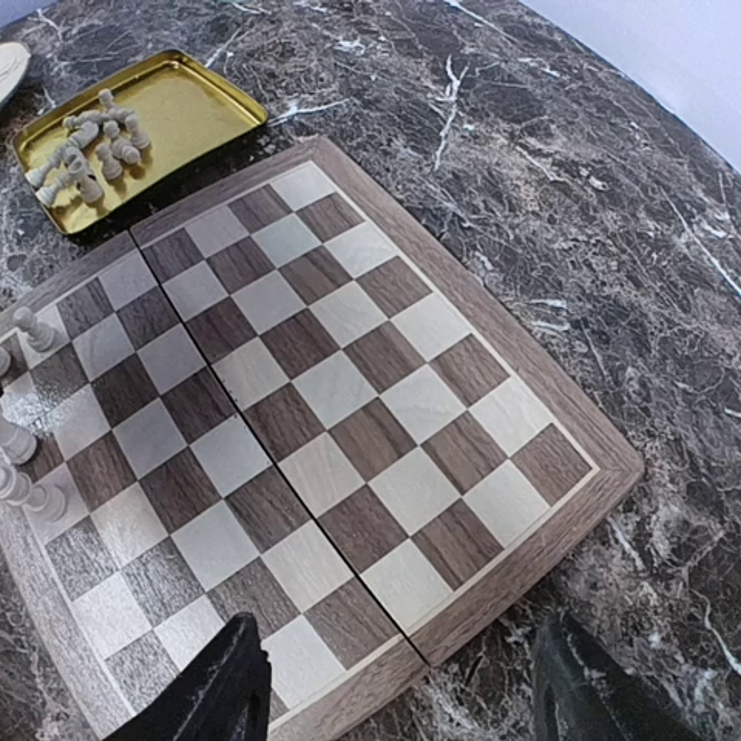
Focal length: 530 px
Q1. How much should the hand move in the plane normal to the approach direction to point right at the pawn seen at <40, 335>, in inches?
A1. Correction is 7.6 inches left and 0.1 inches up.

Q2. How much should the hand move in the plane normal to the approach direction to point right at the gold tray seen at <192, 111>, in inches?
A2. Correction is 6.7 inches left and 4.6 inches up.

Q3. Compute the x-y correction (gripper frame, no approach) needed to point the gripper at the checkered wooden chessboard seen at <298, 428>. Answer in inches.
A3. Aligning the claw with the checkered wooden chessboard seen at <298, 428> in the gripper frame takes 1.9 inches left and 1.5 inches down.

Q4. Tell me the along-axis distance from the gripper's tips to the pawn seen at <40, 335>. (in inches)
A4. Roughly 6.4 inches.

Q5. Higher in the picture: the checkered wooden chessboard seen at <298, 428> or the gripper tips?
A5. In the picture, the checkered wooden chessboard seen at <298, 428> appears higher than the gripper tips.

